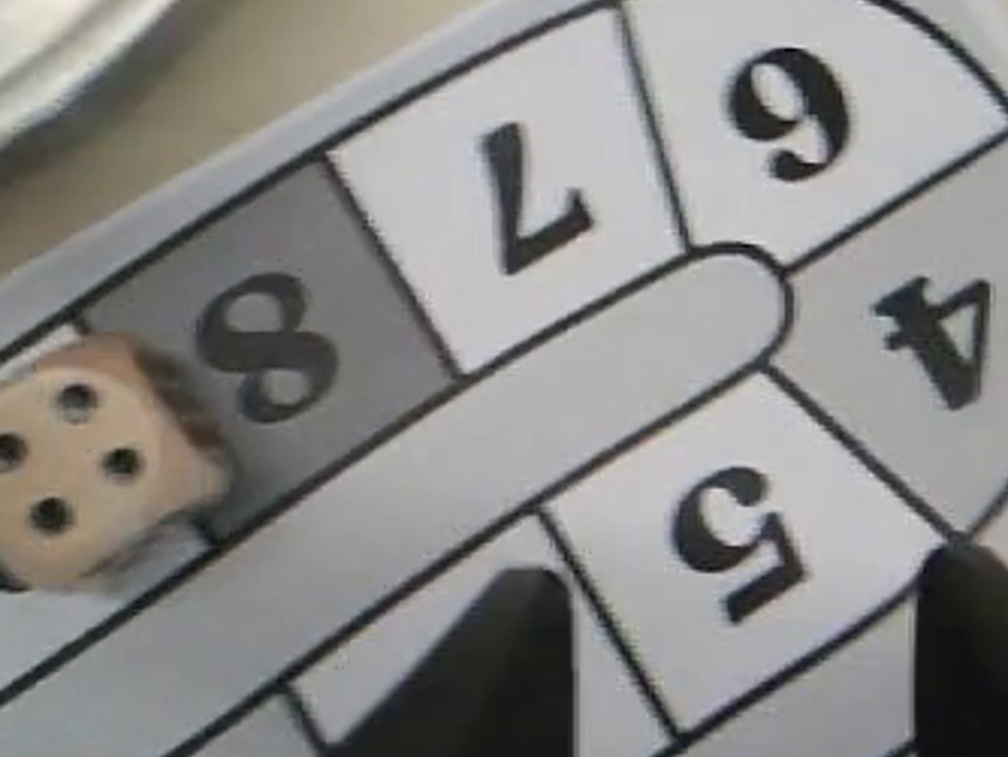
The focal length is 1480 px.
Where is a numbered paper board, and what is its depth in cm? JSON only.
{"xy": [704, 288], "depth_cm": 24.7}
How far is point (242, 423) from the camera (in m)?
0.240
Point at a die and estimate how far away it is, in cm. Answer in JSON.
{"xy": [89, 453], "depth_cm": 21.0}
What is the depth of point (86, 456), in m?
0.210
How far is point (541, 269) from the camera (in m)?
0.246
